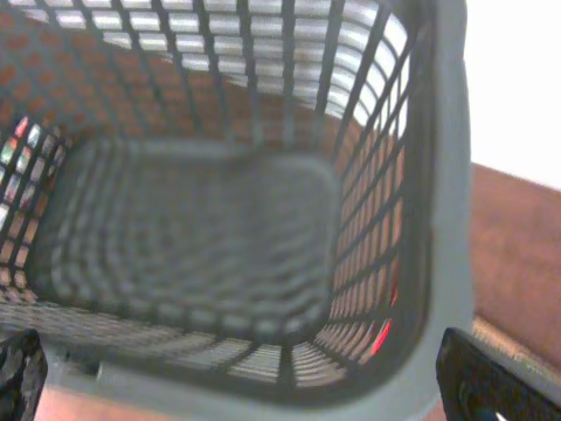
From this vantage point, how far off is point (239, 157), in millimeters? 477 millimeters.
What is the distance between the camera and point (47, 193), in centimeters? 44.6 centimeters.
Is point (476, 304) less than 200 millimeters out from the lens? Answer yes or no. No.
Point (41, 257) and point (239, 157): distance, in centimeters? 27.1 centimeters.
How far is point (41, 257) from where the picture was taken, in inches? 17.0 inches.
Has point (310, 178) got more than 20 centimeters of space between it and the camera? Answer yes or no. Yes.
